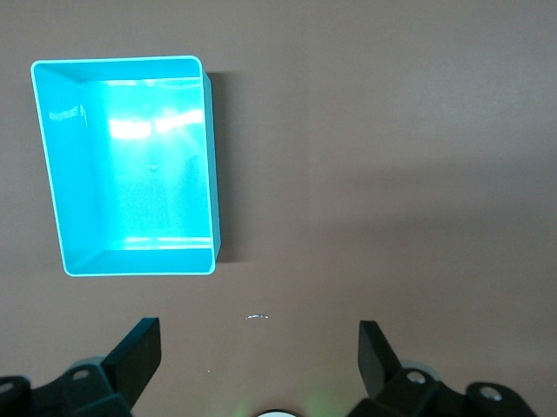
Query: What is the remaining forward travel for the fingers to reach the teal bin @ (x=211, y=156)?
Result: 0.380 meters more.
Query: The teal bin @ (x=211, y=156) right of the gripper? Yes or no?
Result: No
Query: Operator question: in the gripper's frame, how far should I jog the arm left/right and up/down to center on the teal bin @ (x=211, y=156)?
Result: Go 0.101 meters left and 0.117 meters up.
